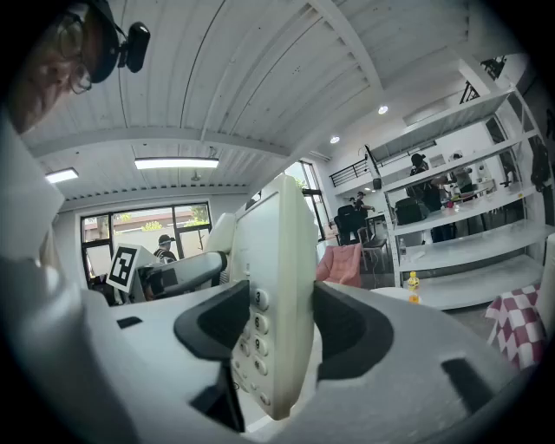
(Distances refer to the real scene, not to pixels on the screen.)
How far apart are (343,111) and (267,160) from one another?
1.843 m

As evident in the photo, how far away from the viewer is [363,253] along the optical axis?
188.6cm

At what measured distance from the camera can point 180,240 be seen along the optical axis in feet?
9.350

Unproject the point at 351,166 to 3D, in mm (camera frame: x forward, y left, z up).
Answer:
(6611, -4111, 2898)

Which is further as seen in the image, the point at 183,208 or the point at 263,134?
the point at 183,208

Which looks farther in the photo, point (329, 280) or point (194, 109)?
point (329, 280)

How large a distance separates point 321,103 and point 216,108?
4.714 feet

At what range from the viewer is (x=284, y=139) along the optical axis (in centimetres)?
220.0

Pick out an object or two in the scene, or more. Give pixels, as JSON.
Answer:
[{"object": "round number buttons", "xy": [262, 324]}]

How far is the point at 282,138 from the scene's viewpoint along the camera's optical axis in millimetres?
2167

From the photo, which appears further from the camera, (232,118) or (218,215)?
(218,215)

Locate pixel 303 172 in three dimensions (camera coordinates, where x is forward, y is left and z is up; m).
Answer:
(6.621, -1.260, 2.415)

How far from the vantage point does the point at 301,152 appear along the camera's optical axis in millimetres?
2346

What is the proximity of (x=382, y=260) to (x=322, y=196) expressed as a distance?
5.756 m

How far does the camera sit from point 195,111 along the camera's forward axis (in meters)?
1.161

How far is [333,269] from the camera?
1.855 m

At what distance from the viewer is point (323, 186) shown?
696.9 cm

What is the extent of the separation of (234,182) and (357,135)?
6826 mm
